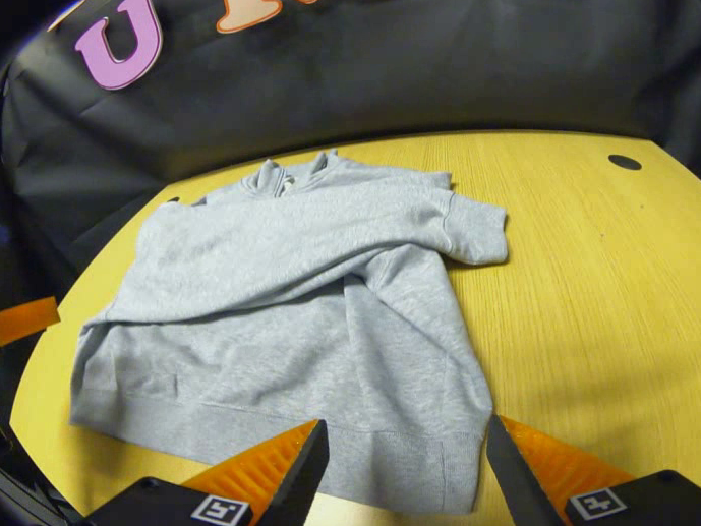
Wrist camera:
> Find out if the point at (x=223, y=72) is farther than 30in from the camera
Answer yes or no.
no
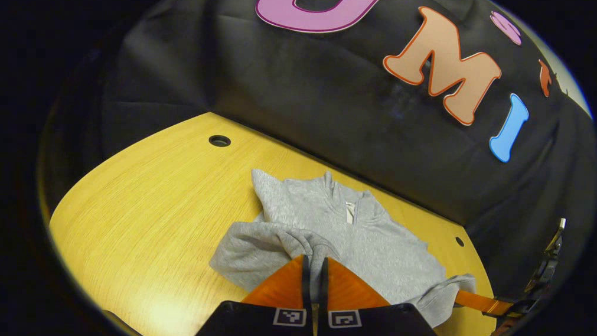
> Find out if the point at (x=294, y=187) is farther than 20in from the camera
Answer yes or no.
no
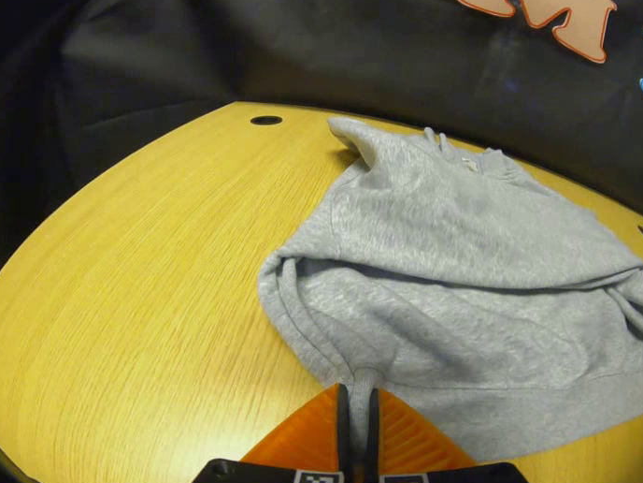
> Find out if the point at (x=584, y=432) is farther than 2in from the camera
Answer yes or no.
yes
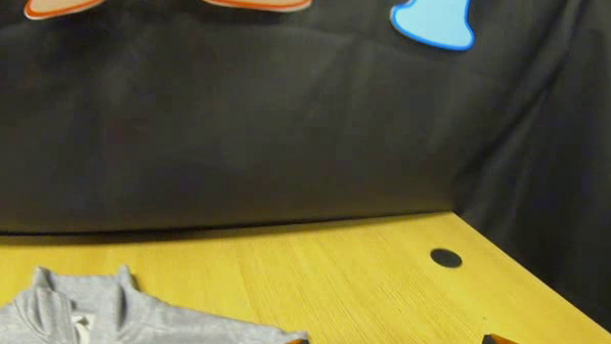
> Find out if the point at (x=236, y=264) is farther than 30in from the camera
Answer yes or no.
no
